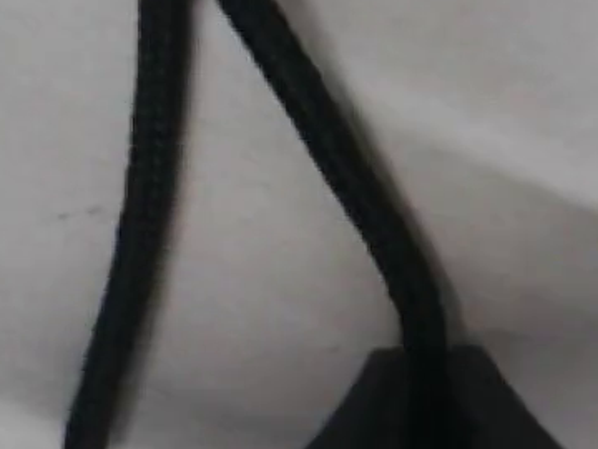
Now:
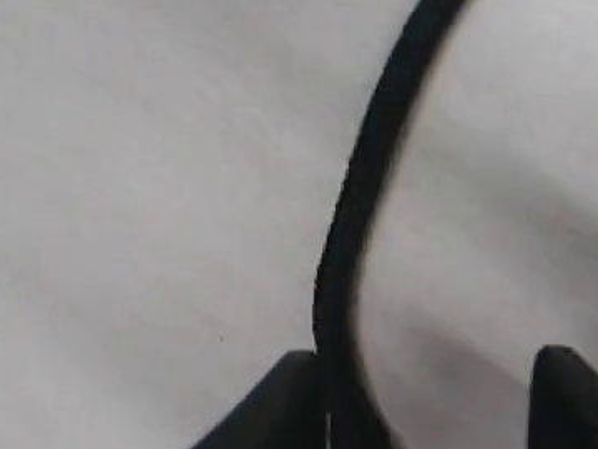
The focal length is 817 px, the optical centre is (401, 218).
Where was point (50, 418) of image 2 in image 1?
out of view
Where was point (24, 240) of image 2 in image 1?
out of view
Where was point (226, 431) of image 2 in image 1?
on the gripper
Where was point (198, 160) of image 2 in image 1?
out of view
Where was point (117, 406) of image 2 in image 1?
out of view
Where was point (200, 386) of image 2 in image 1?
out of view
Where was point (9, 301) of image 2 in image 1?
out of view
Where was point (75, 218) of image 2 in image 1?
out of view
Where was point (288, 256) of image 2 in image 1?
out of view
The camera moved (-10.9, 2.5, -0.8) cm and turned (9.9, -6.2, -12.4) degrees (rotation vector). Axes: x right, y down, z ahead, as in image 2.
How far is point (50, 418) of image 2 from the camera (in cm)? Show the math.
In image 1: out of view, so can't triangulate
Depth ≈ 19.1 cm
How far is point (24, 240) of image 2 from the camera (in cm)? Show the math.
In image 1: out of view, so can't triangulate
Depth ≈ 18.6 cm
